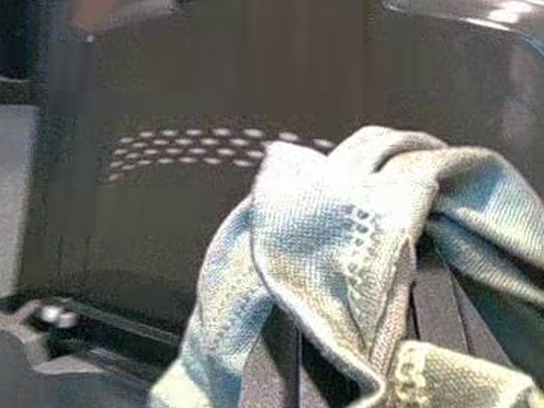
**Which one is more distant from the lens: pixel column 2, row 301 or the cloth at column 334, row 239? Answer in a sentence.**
Comparing pixel column 2, row 301 with the cloth at column 334, row 239, the object at greater depth is pixel column 2, row 301.

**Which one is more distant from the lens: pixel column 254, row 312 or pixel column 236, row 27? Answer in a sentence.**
Comparing pixel column 254, row 312 with pixel column 236, row 27, the object at greater depth is pixel column 236, row 27.

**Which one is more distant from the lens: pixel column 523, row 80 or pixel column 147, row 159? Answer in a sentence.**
Comparing pixel column 523, row 80 with pixel column 147, row 159, the object at greater depth is pixel column 147, row 159.

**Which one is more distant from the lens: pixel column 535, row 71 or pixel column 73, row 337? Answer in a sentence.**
Comparing pixel column 535, row 71 with pixel column 73, row 337, the object at greater depth is pixel column 73, row 337.

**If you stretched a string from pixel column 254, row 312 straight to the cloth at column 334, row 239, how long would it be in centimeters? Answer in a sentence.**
Pixel column 254, row 312 and the cloth at column 334, row 239 sit about 1.8 cm from each other.

